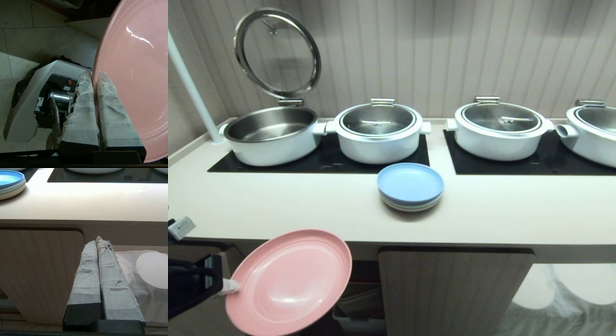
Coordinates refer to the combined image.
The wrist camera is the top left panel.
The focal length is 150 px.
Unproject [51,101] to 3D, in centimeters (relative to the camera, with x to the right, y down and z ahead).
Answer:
(-20.5, 11.0, 94.1)

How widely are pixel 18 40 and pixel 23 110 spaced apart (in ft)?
1.506

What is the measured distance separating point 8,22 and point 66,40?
391 mm

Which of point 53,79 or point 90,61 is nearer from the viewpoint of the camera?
point 53,79

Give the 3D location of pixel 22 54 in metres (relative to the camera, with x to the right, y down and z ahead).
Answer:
(-0.416, -0.200, 1.008)

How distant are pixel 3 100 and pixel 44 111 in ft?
1.041

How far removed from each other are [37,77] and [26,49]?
270 millimetres

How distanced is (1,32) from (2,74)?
0.889ft

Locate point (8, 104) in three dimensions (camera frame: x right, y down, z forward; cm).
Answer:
(-54.6, 14.6, 106.8)

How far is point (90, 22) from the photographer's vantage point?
73.9 cm

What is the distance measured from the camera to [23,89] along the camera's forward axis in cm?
87.4

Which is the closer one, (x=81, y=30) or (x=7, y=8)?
(x=7, y=8)

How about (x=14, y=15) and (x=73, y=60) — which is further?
(x=73, y=60)

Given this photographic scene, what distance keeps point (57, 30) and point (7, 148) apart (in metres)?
0.980

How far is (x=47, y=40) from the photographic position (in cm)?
104.6

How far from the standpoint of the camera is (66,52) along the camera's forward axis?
44.15 inches

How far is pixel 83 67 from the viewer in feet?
3.065

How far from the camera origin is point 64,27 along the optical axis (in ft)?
3.501

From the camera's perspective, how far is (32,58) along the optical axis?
1040mm

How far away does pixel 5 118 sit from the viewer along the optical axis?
1.091 m

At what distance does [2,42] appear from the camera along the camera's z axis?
0.944 metres
